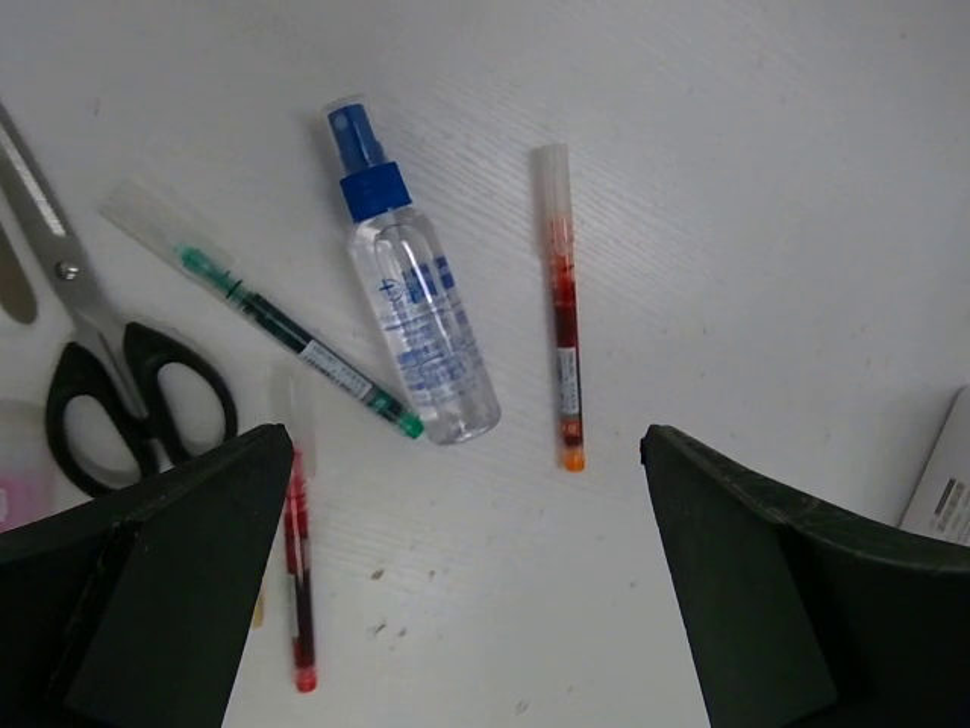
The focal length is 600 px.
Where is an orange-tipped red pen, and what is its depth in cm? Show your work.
Pixel: (563, 325)
Endpoints: (552, 144), (573, 471)
Size in the image = sqrt((573 - 552)^2 + (471 - 144)^2) = 328 px
Physical size: about 14.0 cm
Distance = focal length * physical size / size in the image = 600 * 14.0 / 328 = 25.6 cm
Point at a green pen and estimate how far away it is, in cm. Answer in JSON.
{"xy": [296, 342], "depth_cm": 22.8}
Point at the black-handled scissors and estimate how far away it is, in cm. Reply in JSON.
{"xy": [106, 379], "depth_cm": 21.5}
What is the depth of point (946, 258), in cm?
30.8
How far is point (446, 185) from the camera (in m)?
0.235
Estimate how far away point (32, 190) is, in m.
0.199
